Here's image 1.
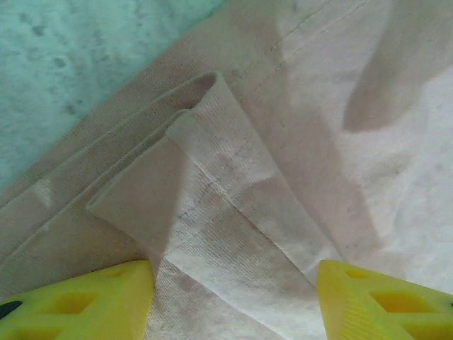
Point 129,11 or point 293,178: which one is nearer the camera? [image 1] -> point 129,11
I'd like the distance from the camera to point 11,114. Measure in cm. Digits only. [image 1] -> 7.2
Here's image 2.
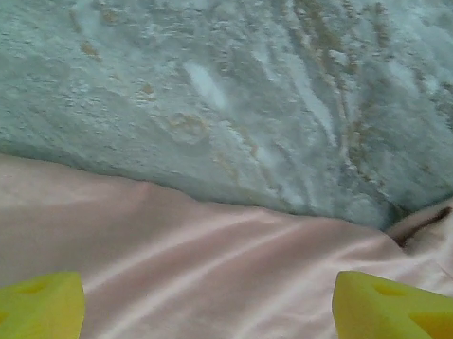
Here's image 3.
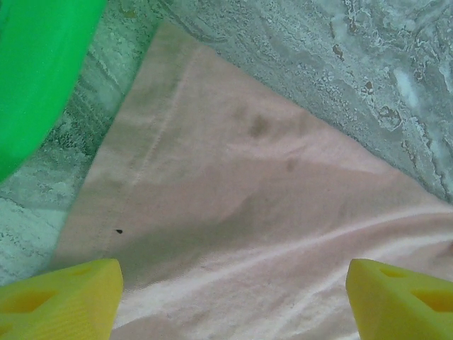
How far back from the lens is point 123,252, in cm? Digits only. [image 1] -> 8.7
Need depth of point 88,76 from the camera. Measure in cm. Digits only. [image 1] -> 7.6
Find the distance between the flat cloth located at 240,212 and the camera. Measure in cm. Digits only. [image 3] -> 17.9
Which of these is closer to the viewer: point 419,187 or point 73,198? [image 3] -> point 73,198
